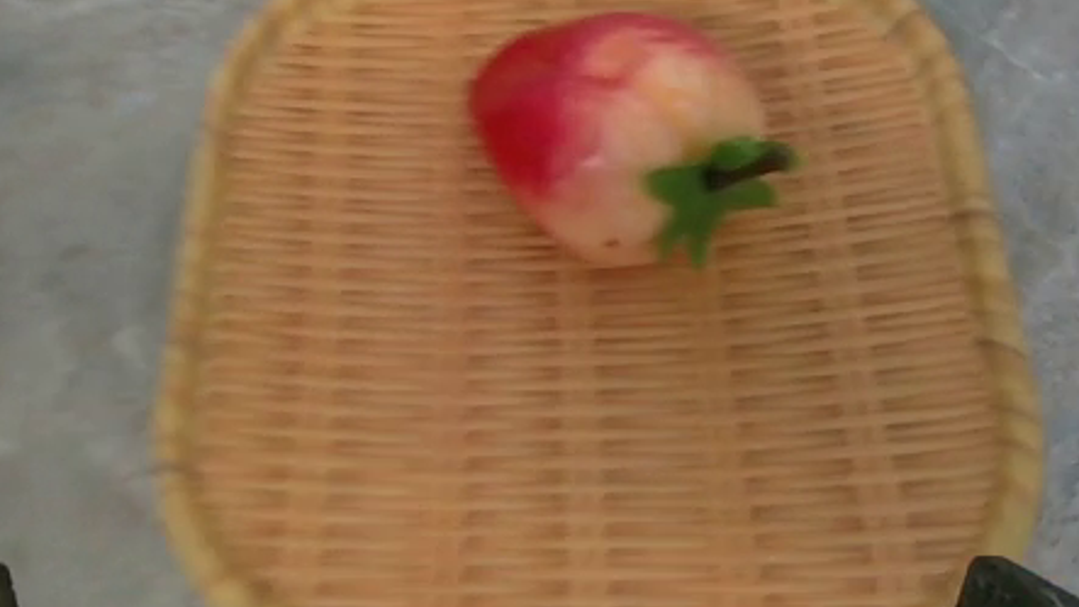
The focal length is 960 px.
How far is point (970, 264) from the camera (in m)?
0.220
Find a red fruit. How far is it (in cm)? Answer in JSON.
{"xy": [617, 137], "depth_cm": 20.7}
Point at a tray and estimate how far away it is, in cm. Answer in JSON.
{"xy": [410, 532], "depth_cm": 21.5}
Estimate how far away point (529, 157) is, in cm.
21.9
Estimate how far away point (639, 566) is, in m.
0.207
